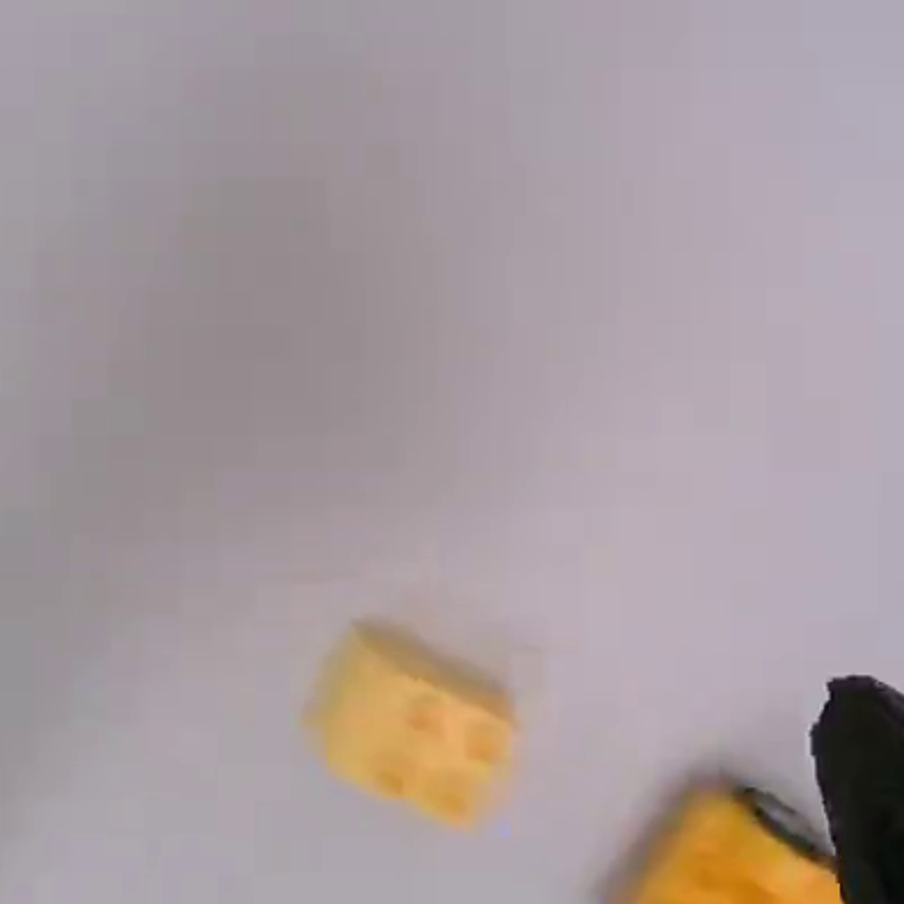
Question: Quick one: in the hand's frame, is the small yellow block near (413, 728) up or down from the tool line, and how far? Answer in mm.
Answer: 100 millimeters down

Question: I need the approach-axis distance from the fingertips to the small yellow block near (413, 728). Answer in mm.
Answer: 97 millimeters

